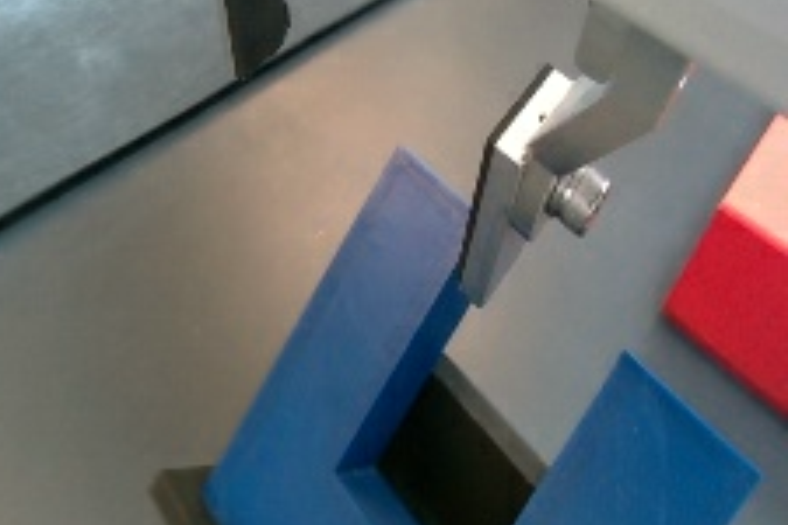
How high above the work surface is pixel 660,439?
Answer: 9 cm.
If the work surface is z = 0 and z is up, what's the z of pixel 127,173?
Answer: 0 cm.
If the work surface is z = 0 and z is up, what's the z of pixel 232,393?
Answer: 0 cm.
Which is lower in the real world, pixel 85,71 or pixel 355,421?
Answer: Pixel 85,71.
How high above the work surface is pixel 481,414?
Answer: 5 cm.
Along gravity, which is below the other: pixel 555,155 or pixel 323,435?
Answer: Pixel 323,435.
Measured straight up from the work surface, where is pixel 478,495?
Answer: 3 cm.
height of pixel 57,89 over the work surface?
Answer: 3 cm.
